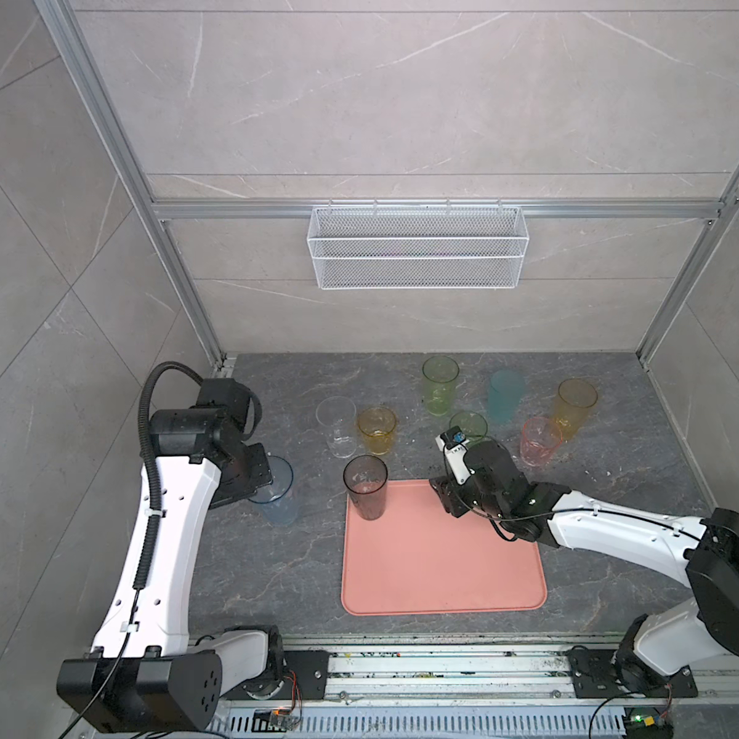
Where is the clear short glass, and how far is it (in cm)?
(336, 414), 110.7 cm
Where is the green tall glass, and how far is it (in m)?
(440, 378), 1.000 m
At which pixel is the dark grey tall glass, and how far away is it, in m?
(361, 472), 0.841 m
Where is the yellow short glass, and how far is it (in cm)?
(377, 429), 107.9 cm
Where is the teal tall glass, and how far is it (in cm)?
(509, 383), 102.1 cm
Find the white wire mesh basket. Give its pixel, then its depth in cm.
(409, 258), 90.3 cm
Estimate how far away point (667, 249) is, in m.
1.039
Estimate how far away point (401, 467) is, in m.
1.009
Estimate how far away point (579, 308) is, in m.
1.160
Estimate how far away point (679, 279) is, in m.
1.084
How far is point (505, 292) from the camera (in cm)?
112.6
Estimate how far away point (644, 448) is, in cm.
105.0
